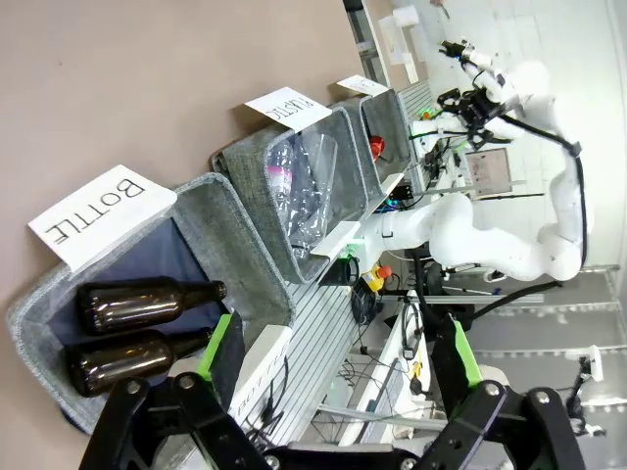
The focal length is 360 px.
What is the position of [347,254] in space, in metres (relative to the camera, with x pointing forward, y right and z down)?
(1.044, 0.100, 0.041)

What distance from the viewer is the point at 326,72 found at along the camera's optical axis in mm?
792

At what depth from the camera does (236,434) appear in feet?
0.244

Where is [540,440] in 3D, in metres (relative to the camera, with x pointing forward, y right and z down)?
(0.072, 0.062, 0.054)

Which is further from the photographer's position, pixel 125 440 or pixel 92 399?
pixel 92 399

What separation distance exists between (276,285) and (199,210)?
138 millimetres

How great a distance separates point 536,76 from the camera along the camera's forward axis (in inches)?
26.73

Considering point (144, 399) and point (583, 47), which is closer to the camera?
point (144, 399)

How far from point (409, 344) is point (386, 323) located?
121 mm

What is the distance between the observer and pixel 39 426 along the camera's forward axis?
0.253m

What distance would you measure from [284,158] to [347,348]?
2.341 feet

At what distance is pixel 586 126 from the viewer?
233.5 cm

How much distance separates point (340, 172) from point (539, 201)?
2.992 meters

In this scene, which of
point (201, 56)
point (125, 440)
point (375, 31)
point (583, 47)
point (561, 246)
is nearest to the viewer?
point (125, 440)

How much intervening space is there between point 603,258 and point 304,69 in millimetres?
3650

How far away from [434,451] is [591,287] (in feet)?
12.609

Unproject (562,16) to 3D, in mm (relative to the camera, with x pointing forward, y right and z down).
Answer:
(1991, 2082, -1873)

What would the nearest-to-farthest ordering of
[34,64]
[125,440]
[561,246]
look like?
1. [125,440]
2. [34,64]
3. [561,246]

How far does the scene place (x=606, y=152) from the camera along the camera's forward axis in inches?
90.87

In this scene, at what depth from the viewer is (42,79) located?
0.897 ft

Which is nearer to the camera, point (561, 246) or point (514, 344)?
point (561, 246)

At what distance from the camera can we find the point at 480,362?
8.525 ft

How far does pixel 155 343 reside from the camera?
0.356 meters
